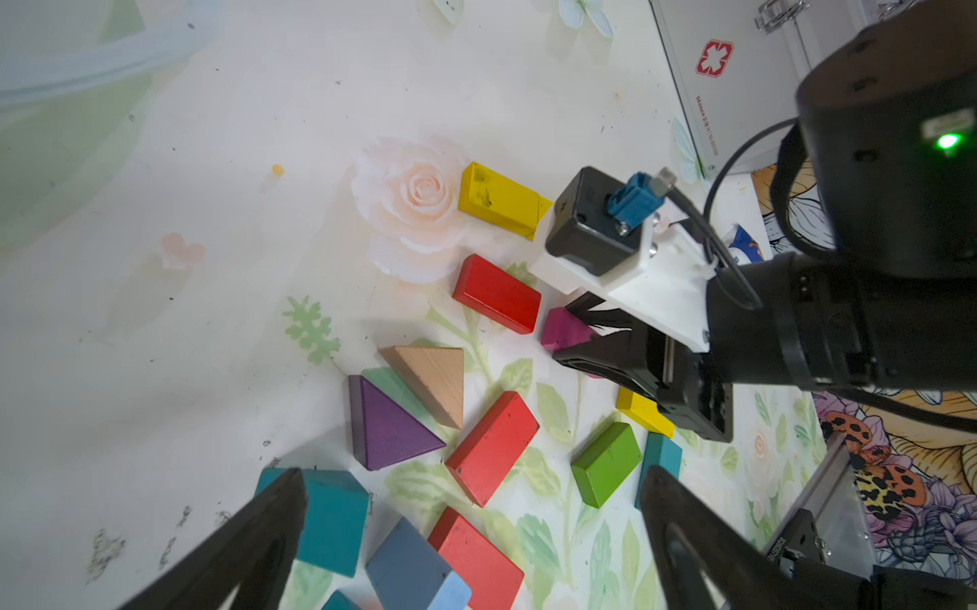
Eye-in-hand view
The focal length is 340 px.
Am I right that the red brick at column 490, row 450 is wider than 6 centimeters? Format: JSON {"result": false}
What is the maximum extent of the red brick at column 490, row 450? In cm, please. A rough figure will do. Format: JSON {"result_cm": 6}
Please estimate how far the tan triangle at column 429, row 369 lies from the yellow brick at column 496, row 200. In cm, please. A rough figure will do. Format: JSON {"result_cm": 12}
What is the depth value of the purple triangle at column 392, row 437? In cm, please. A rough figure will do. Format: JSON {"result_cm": 17}
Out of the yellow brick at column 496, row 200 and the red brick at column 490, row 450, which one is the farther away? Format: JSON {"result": "yellow brick"}
